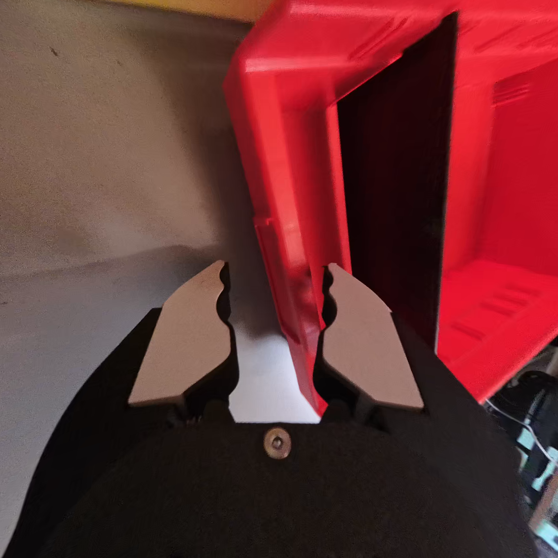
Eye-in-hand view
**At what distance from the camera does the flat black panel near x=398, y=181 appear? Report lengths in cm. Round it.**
13

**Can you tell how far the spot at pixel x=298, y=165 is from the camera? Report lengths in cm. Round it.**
16

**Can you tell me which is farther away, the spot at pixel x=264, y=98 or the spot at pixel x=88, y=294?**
spot at pixel x=88, y=294

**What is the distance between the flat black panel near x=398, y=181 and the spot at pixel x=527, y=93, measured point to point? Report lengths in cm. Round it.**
22

